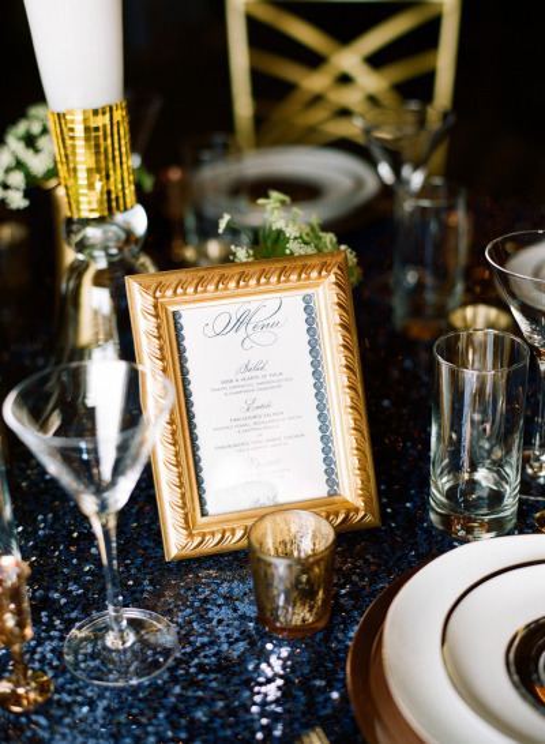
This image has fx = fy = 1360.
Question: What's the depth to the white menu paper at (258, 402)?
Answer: about 40.3 inches

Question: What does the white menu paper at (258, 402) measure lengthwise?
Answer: about 6.1 inches

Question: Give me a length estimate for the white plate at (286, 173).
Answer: about 8.7 inches

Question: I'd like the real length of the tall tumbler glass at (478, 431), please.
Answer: about 6.3 inches

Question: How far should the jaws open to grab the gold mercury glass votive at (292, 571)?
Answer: about 2.2 inches

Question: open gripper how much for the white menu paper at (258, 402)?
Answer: about 4.1 inches

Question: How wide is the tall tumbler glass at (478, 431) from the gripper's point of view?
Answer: about 2.7 inches

